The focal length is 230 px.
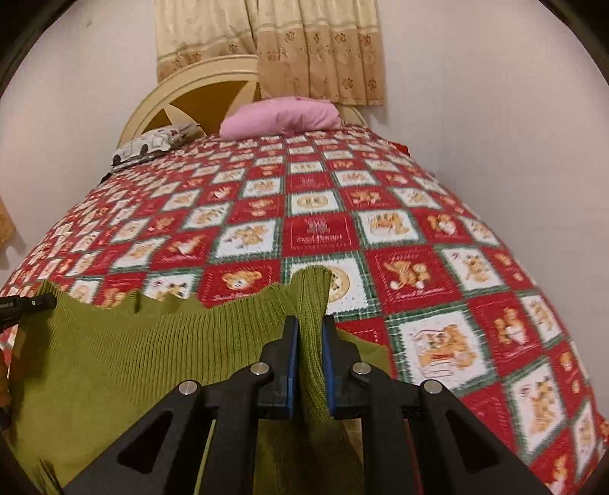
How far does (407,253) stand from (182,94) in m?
1.611

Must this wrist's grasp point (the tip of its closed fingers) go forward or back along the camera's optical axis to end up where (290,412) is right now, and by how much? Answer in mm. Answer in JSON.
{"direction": "back", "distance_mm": 68}

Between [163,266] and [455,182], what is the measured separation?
1.740 meters

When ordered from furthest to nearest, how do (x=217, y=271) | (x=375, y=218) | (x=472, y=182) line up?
(x=472, y=182) > (x=375, y=218) > (x=217, y=271)

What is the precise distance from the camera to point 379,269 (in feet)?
0.790

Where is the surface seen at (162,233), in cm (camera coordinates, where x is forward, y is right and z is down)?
(33.4, -24.0, -4.9)

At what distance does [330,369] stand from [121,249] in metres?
0.407

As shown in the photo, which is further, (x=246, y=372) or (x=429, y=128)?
(x=429, y=128)

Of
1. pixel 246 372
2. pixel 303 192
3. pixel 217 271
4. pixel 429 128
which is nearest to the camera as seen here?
pixel 246 372

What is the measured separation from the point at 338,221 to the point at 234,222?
15.5 centimetres

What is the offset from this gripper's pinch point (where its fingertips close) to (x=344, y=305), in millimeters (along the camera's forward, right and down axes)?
(79, 33, 2)

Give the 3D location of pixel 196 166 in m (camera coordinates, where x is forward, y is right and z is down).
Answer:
(0.647, -0.357, -0.312)

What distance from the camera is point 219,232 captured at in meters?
0.317

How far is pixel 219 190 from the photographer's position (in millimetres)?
449

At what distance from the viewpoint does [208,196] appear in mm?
435

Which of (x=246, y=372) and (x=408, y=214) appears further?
(x=408, y=214)

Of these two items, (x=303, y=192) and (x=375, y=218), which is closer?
(x=375, y=218)

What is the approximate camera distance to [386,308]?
0.202 metres

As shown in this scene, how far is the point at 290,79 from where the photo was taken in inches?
41.63

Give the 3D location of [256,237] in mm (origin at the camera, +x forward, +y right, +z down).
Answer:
(296, -65, -33)

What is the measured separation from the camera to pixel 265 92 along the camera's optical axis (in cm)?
110.5

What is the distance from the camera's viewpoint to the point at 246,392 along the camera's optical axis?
0.062 metres

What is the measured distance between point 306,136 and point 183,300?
2.690 feet

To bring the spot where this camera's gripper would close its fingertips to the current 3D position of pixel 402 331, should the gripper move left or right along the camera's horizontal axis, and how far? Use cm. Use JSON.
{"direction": "right", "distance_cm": 7.9}

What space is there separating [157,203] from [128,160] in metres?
0.996

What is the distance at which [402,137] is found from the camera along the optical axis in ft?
4.525

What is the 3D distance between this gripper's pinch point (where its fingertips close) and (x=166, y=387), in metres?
0.119
